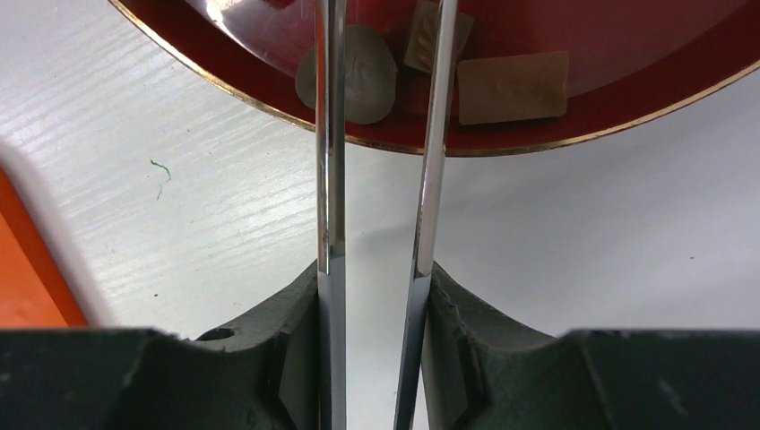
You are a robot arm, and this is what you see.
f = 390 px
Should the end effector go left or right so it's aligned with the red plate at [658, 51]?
Right
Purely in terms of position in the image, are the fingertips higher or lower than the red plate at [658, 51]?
Lower
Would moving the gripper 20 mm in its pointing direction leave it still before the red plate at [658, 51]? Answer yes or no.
Yes
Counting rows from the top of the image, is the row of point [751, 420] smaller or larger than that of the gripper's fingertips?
Larger
